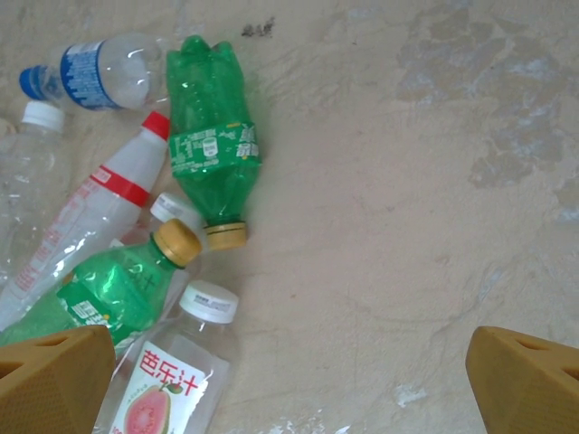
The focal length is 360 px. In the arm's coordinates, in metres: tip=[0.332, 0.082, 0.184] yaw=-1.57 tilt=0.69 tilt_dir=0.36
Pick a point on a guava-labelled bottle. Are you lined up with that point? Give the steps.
Guava-labelled bottle: pixel (169, 391)
Where the gripper would land, going straight down: (359, 301)
Error right in the image ≈ -0.122 m
Error up in the image ≈ -0.058 m
Image right, in the arm's axes = (cos(yaw), sin(yaw)) = (cos(-1.57), sin(-1.57)) = (0.001, -1.000)
Image up, in the arm's axes = (-sin(yaw), cos(yaw)) = (1.000, 0.001)
Move = error right × image right + error up × image up = -0.122 × (0.001, -1.000) + (-0.058) × (1.000, 0.001) = (-0.058, 0.122) m
Goal = tip + move = (0.332, 0.082) + (-0.058, 0.122) = (0.274, 0.204) m
Distance to move = √((-0.058)² + 0.122²) = 0.135 m
Lined up (within 0.02 m)? 0.135 ≥ 0.02, so no
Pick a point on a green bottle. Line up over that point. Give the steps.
Green bottle: pixel (215, 162)
Where the gripper would land, going straight down: (359, 301)
Error right in the image ≈ -0.096 m
Error up in the image ≈ 0.101 m
Image right, in the arm's axes = (cos(yaw), sin(yaw)) = (cos(-1.57), sin(-1.57)) = (0.001, -1.000)
Image up, in the arm's axes = (-sin(yaw), cos(yaw)) = (1.000, 0.001)
Move = error right × image right + error up × image up = -0.096 × (0.001, -1.000) + 0.101 × (1.000, 0.001) = (0.101, 0.096) m
Goal = tip + move = (0.332, 0.082) + (0.101, 0.096) = (0.433, 0.178) m
Distance to move = √(0.101² + 0.096²) = 0.139 m
Lined up to begin with (within 0.02 m)? 0.139 ≥ 0.02, so no
